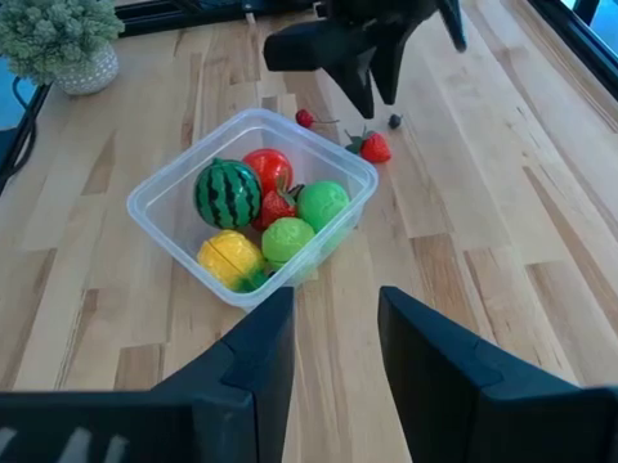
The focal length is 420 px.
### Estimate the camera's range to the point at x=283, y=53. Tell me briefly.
Maybe 33.5 cm.

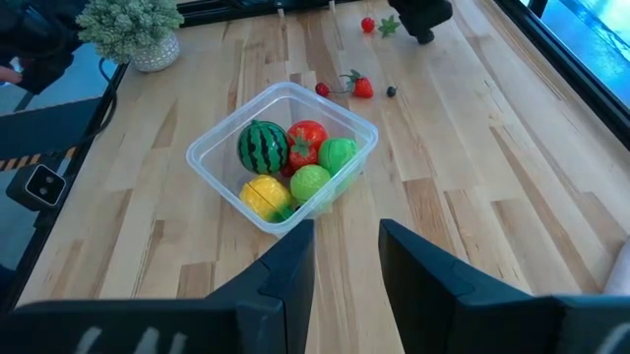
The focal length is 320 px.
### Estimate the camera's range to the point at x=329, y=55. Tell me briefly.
Maybe 58.9 cm.

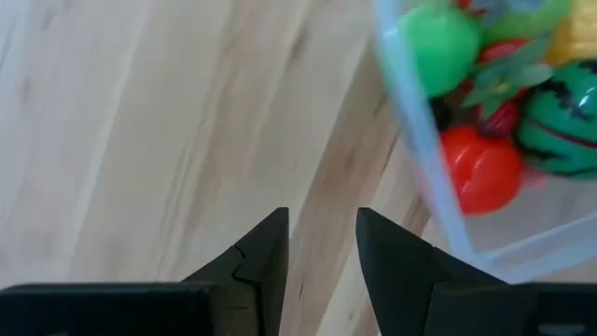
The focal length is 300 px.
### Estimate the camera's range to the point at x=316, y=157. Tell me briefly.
Maybe 20.5 cm.

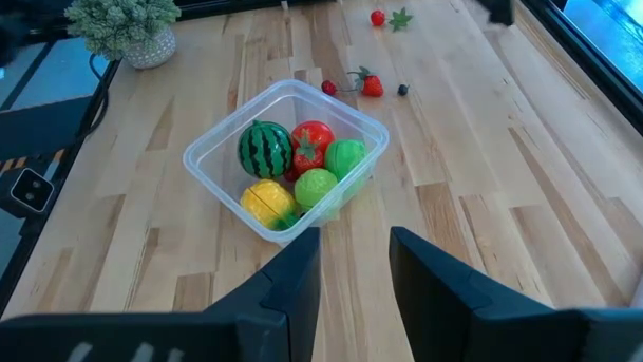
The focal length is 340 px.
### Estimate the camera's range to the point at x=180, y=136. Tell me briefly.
Maybe 50.5 cm.

